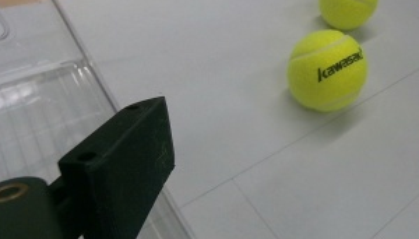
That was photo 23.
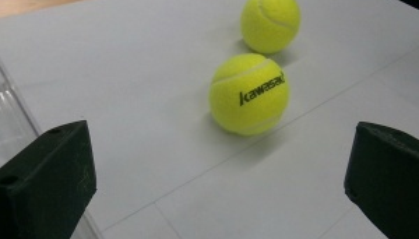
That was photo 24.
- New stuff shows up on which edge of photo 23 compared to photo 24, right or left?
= left
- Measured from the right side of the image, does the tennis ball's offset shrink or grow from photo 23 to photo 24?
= grow
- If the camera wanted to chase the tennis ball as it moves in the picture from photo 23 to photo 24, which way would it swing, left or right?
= left
